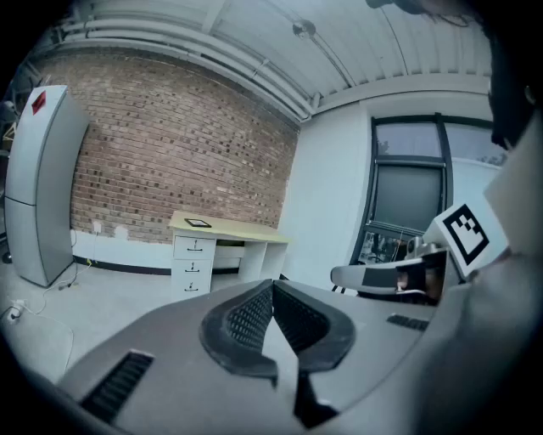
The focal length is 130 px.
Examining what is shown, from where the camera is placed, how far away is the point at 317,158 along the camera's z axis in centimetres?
171.6

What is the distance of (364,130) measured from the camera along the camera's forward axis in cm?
123.1

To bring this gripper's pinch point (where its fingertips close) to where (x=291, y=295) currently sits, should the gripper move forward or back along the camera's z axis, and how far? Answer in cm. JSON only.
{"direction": "back", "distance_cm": 2.9}

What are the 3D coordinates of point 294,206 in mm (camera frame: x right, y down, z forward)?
(363, -158, 1900)

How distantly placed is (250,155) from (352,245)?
169.0 cm

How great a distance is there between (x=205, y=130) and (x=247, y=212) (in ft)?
3.755

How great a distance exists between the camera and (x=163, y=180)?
1.066 m

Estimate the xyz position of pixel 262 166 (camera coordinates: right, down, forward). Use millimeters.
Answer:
(-114, -725, 1736)

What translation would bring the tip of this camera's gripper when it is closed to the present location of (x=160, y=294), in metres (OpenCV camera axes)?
(-1.028, 0.662, 0.757)

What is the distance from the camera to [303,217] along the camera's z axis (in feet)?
5.781

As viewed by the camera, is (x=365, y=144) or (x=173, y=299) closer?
(x=173, y=299)

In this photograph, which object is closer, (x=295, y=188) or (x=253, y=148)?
(x=253, y=148)

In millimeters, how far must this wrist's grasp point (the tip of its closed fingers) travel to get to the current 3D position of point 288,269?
1852

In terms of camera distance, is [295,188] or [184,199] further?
[295,188]

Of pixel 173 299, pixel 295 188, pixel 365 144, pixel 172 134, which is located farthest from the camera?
pixel 295 188

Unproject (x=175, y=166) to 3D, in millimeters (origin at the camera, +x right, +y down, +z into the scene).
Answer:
(-996, -537, 1109)

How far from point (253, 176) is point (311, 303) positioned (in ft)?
5.736

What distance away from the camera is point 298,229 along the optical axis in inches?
70.38

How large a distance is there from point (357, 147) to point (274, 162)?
115.8 cm

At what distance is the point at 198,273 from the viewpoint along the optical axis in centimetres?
93.2

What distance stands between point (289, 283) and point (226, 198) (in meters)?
1.554

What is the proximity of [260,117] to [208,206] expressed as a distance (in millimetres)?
1431

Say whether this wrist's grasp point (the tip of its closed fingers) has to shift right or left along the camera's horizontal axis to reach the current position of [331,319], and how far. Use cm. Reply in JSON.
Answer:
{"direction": "right", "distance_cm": 2.2}

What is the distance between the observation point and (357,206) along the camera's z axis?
1.252 metres

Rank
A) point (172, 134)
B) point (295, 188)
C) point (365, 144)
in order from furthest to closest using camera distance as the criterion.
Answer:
1. point (295, 188)
2. point (365, 144)
3. point (172, 134)

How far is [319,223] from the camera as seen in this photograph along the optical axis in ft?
5.133

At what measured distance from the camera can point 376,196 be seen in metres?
1.341
